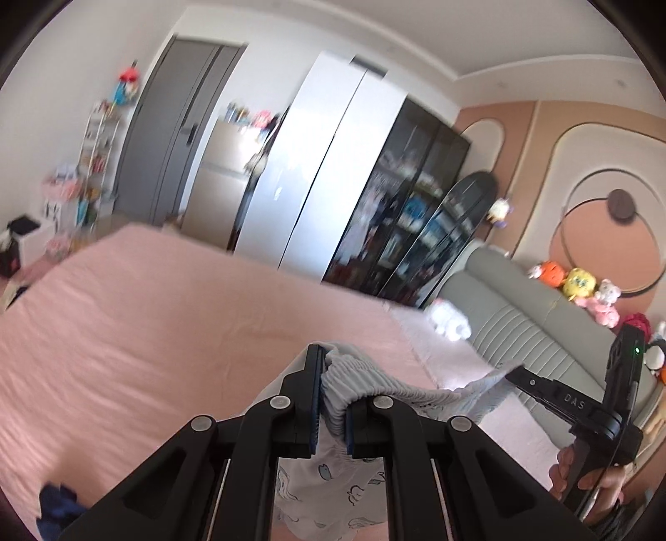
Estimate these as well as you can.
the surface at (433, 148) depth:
1.74 m
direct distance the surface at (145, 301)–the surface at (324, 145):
1.52 m
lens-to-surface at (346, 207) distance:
1.85 m
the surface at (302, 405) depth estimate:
0.08 m
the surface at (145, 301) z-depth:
0.64 m
